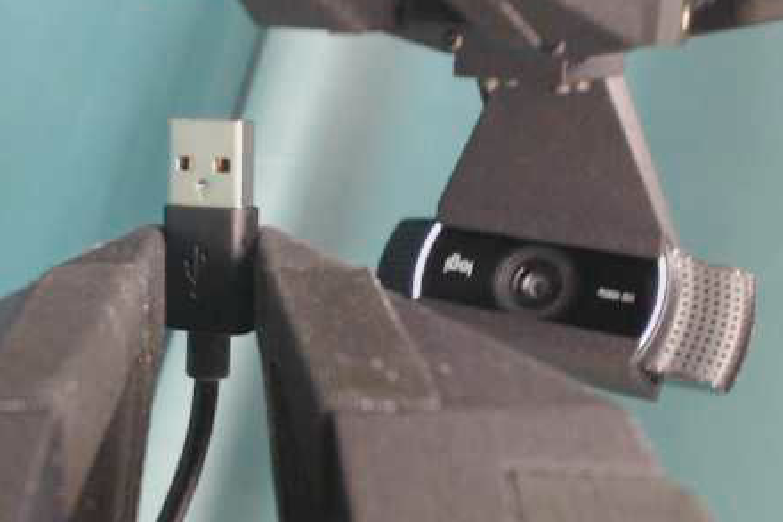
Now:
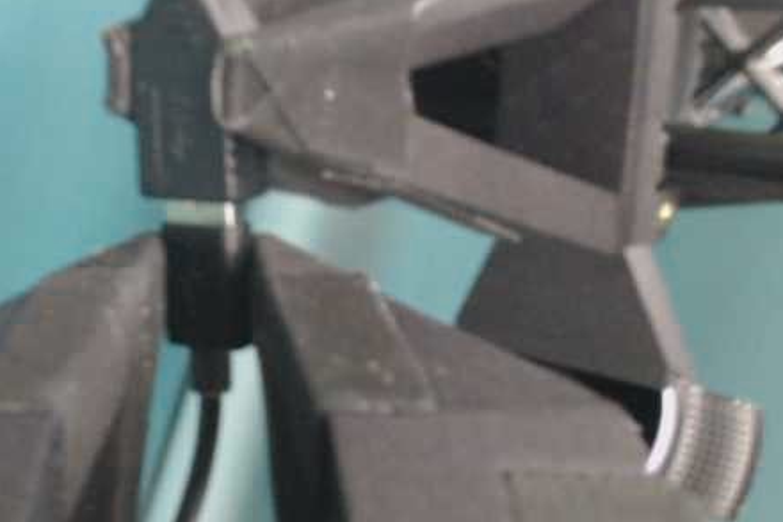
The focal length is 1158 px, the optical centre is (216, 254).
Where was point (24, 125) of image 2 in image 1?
[11, 27]
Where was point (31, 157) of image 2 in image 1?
[18, 61]
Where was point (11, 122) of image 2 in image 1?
out of view
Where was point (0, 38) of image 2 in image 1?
out of view
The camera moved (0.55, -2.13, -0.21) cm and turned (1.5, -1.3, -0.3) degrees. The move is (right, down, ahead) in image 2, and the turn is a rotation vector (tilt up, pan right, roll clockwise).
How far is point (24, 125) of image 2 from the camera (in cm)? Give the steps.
In image 1: (11, 27)
Lens distortion: small
With the camera's turn undone = (11, 27) rotated by (-1.5, 1.3, 0.3) degrees = (40, 58)
Parallax in y = 58 - 125 = -67 px
Pixels from centre = 58 - 254 = -196 px
Depth = (focal length * move down - pixels from centre * move ahead) / parallax = (1158 * (-2.13) - (-196) * (-0.21)) / (-67) = (-2466.54 - 41.16) / (-67) = -2507.7 / (-67) = 37.4 cm
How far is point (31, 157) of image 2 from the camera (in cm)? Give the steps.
In image 1: (18, 61)
Lens distortion: small
With the camera's turn undone = (18, 61) rotated by (-1.5, 1.3, 0.3) degrees = (47, 92)
Parallax in y = 92 - 157 = -65 px
Pixels from centre = 92 - 254 = -162 px
Depth = (focal length * move down - pixels from centre * move ahead) / parallax = (1158 * (-2.13) - (-162) * (-0.21)) / (-65) = (-2466.54 - 34.02) / (-65) = -2500.56 / (-65) = 38.5 cm
